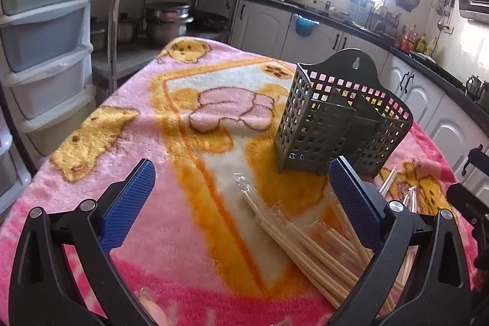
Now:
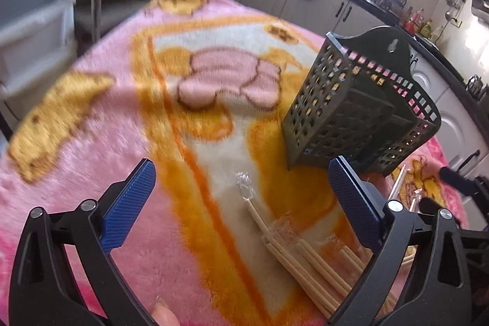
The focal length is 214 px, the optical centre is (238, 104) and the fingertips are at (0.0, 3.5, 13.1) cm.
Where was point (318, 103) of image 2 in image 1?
[294, 116]
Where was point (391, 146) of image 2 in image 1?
[368, 147]
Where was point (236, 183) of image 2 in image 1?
[236, 181]
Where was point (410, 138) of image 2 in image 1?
[385, 137]
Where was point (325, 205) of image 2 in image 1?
[313, 198]
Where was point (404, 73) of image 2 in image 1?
[375, 85]
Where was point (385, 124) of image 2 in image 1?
[352, 125]
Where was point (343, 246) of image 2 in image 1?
[329, 228]
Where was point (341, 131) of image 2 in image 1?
[315, 136]
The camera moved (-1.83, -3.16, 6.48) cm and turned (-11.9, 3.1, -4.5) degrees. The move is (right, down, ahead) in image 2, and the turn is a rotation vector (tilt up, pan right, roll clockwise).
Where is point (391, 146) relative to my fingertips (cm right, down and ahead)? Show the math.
Same point in image 1: (368, 147)
Lens distortion: too large to triangulate
Depth by eye ~ 19.7 cm
Right of the camera ~ 17.7 cm
Down from the camera ~ 4.9 cm
Offset = (right, down, depth) - fingertips = (17.7, 4.9, 19.7) - (0.0, 3.5, 13.1) = (17.7, 1.4, 6.6) cm
Between the fingers? no
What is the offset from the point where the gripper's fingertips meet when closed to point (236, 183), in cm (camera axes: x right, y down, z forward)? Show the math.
Same point in image 1: (236, 181)
Lens distortion: small
Corrected for the turn = (236, 181) rotated by (11.9, -3.1, 4.5) degrees = (221, 133)
Disparity in y = 133 - 183 = -50 px
Pixels from centre = 133 - 104 = 29 px
Depth = (focal length * move down - pixels from centre * move ahead) / disparity = (214 * (-3.16) - 29 * 6.48) / (-50) = (-676.24 - 187.92) / (-50) = -864.16 / (-50) = 17.3 cm
Right of the camera ~ -0.1 cm
Down from the camera ~ 6.7 cm
Offset = (right, down, depth) - fingertips = (-0.1, 6.7, 17.3) - (0.0, 3.5, 13.1) = (-0.1, 3.2, 4.2) cm
Between the fingers? no
